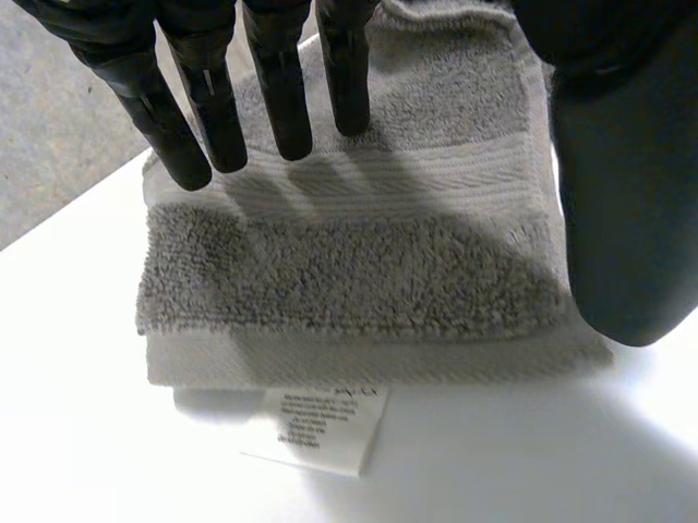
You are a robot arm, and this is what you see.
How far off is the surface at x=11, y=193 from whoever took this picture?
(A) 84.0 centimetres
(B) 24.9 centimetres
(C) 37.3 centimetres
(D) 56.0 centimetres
D

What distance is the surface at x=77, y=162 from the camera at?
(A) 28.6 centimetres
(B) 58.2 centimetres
B

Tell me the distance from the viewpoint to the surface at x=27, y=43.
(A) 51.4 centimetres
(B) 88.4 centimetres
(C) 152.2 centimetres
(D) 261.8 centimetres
A

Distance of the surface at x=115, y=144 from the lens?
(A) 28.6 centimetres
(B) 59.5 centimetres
B

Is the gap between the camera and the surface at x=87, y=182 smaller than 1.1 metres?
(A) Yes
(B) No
A

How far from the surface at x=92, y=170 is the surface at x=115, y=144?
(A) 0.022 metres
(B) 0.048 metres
B

